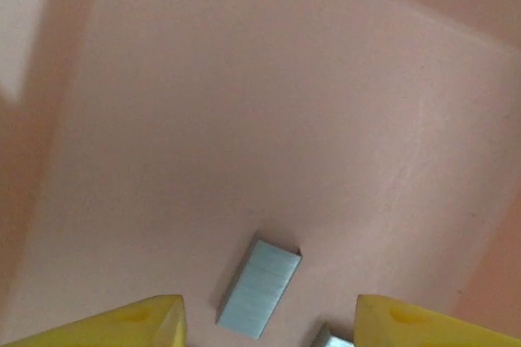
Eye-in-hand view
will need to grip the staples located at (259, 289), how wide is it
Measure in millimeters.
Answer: I'd estimate 13 mm.
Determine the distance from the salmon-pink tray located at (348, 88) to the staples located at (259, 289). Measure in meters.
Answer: Around 0.057 m, point to point.
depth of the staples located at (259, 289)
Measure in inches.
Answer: I'd say 4.5 in.
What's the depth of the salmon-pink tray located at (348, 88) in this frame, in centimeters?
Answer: It's about 10.7 cm away.
